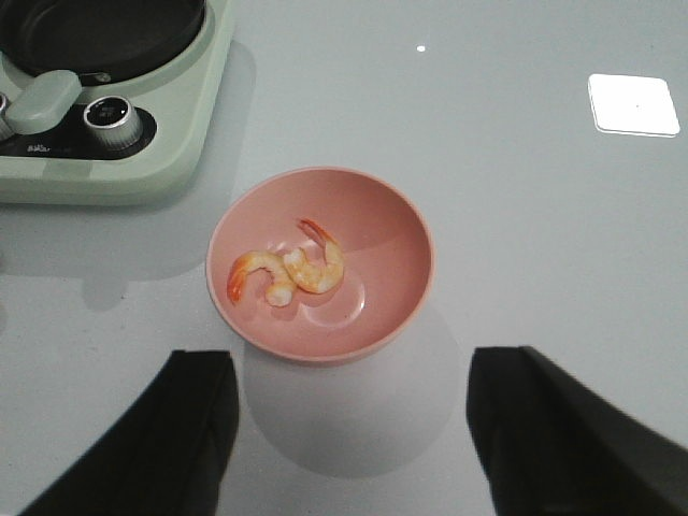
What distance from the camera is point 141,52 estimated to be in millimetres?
398

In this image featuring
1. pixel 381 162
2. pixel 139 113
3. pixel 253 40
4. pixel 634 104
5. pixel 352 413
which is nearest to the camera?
pixel 352 413

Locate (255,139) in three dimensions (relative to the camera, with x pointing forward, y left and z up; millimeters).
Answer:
(445, 72, 89)

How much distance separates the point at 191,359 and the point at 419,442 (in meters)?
0.242

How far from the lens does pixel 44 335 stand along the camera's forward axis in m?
0.351

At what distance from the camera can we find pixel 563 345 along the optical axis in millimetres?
342

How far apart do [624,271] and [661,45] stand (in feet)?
0.876

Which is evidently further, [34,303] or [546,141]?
[546,141]

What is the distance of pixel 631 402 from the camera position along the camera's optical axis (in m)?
0.321

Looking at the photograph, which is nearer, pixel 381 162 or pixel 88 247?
pixel 88 247

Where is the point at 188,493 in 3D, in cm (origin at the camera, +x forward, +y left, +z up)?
(7.6, 2.2, -3.5)

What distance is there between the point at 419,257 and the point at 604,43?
338 mm

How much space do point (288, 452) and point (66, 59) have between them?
330mm

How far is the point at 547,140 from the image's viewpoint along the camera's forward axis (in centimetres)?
44.0

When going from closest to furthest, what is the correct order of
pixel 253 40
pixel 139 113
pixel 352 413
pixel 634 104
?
pixel 352 413
pixel 139 113
pixel 634 104
pixel 253 40

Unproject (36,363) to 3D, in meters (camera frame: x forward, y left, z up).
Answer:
(0.340, 0.194, -0.075)

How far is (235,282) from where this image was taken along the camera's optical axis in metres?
0.330

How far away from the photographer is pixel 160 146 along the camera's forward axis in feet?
1.183

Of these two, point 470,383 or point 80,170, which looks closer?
point 470,383

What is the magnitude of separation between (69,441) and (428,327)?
9.01 inches

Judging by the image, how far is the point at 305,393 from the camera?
1.078ft

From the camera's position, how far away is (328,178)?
35.2cm

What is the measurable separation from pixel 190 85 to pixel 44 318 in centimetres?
19.2
